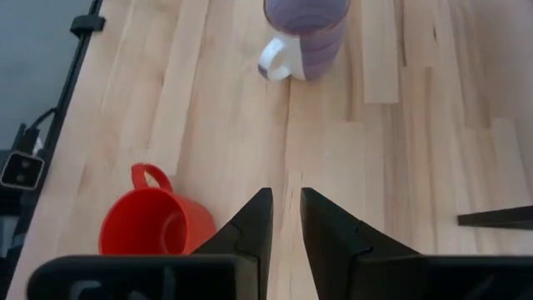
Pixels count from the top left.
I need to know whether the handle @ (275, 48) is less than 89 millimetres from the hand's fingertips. No.
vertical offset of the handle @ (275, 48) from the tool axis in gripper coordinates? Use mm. 57 millimetres up.
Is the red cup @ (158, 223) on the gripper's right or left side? Left.
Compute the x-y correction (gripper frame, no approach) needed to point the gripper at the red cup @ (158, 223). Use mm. 133 millimetres left and 132 millimetres down.
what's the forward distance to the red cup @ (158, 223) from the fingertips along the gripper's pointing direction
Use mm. 167 millimetres.
